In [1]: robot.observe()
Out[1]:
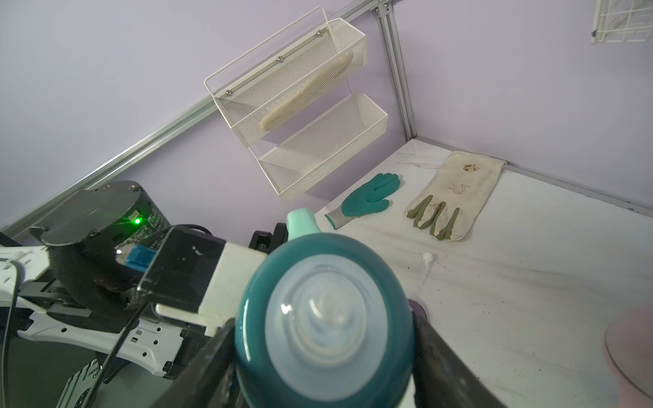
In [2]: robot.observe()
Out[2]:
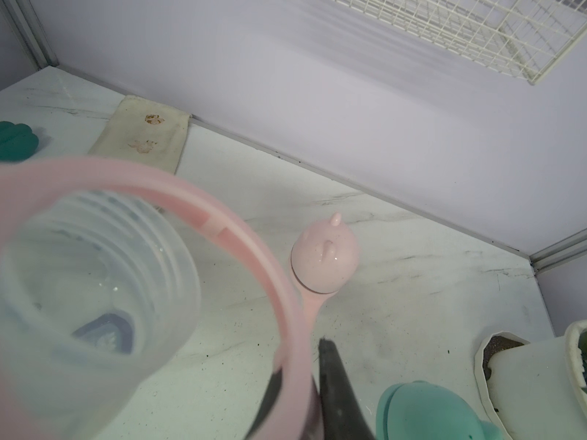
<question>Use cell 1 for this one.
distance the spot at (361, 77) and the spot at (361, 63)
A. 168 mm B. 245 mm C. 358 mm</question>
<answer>A. 168 mm</answer>
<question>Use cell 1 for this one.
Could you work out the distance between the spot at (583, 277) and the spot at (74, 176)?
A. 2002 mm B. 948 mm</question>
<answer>B. 948 mm</answer>
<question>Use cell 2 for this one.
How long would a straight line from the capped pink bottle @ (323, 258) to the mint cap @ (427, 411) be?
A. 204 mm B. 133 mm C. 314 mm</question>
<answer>B. 133 mm</answer>
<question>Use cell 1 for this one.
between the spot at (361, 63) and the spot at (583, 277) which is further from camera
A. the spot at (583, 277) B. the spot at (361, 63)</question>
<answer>B. the spot at (361, 63)</answer>
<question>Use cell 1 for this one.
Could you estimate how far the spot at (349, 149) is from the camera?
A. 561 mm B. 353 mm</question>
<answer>A. 561 mm</answer>
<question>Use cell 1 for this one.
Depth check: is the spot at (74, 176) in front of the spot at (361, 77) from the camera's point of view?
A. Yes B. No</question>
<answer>A. Yes</answer>
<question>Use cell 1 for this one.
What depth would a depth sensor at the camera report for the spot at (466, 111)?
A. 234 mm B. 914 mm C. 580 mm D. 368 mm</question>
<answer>C. 580 mm</answer>
